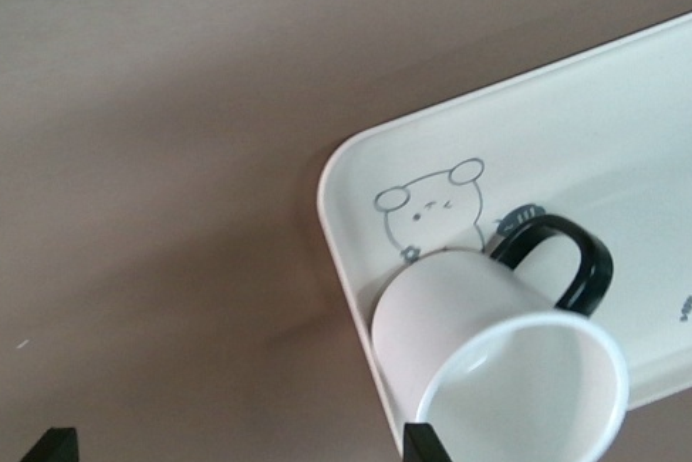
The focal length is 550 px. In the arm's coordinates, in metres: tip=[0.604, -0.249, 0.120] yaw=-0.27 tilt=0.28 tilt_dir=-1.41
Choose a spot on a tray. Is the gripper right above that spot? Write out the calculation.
Tray: at (607, 138)
Where the gripper would land: (228, 265)
Offset right in the picture ≈ 0.203 m
Offset up in the picture ≈ 0.058 m
Picture right, in the arm's axes = (cos(yaw), sin(yaw)) = (cos(-0.27), sin(-0.27)) = (0.964, -0.267)
Picture up, in the arm's axes = (-sin(yaw), cos(yaw)) = (0.267, 0.964)
Move = offset right * picture right + offset up * picture up = 0.203 * (0.964, -0.267) + 0.058 * (0.267, 0.964) = (0.211, 0.002) m
New position = tip + move = (0.604, -0.249) + (0.211, 0.002) = (0.815, -0.247) m
Length of the move = sqrt(0.211^2 + 0.002^2) = 0.211 m
Lined up (within 0.02 m)? 0.211 >= 0.02, so no
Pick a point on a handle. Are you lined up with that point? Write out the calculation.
Handle: at (581, 297)
Where the gripper would land: (228, 265)
Offset right in the picture ≈ 0.148 m
Offset up in the picture ≈ 0.005 m, after correcting for the viewing angle (in raw pixels, the point is below the landing spot)
Picture right, in the arm's axes = (cos(yaw), sin(yaw)) = (cos(-0.27), sin(-0.27)) = (0.964, -0.267)
Picture up, in the arm's axes = (-sin(yaw), cos(yaw)) = (0.267, 0.964)
Move = offset right * picture right + offset up * picture up = 0.148 * (0.964, -0.267) + 0.005 * (0.267, 0.964) = (0.144, -0.035) m
New position = tip + move = (0.604, -0.249) + (0.144, -0.035) = (0.748, -0.284) m
Length of the move = sqrt(0.144^2 + (-0.035)^2) = 0.148 m
Lined up (within 0.02 m)? 0.148 >= 0.02, so no
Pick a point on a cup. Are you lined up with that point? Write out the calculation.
Cup: at (519, 380)
Where the gripper would land: (228, 265)
Offset right in the picture ≈ 0.156 m
Offset up in the picture ≈ -0.070 m
Picture right, in the arm's axes = (cos(yaw), sin(yaw)) = (cos(-0.27), sin(-0.27)) = (0.964, -0.267)
Picture up, in the arm's axes = (-sin(yaw), cos(yaw)) = (0.267, 0.964)
Move = offset right * picture right + offset up * picture up = 0.156 * (0.964, -0.267) + (-0.070) * (0.267, 0.964) = (0.132, -0.109) m
New position = tip + move = (0.604, -0.249) + (0.132, -0.109) = (0.736, -0.358) m
Length of the move = sqrt(0.132^2 + (-0.109)^2) = 0.171 m
Lined up (within 0.02 m)? 0.171 >= 0.02, so no
